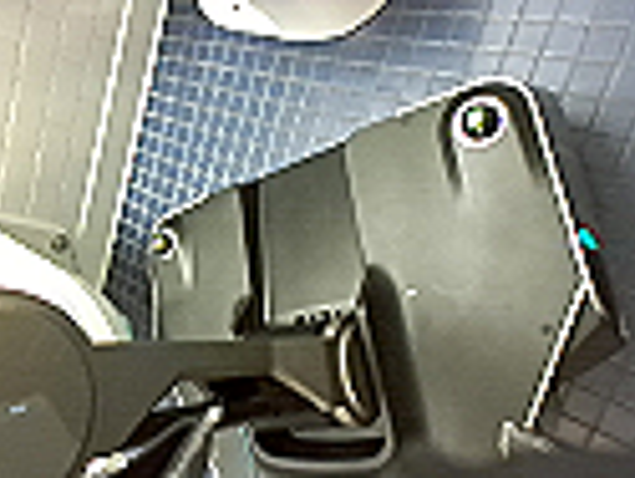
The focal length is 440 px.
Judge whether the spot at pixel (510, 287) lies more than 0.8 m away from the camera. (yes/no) No
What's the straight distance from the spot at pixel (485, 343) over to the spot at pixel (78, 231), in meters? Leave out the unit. 1.122
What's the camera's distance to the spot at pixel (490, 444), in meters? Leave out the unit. 0.476
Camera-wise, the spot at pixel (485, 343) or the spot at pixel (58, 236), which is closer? spot at pixel (485, 343)
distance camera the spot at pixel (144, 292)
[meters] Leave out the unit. 1.202
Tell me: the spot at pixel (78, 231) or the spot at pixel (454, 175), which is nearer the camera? spot at pixel (454, 175)
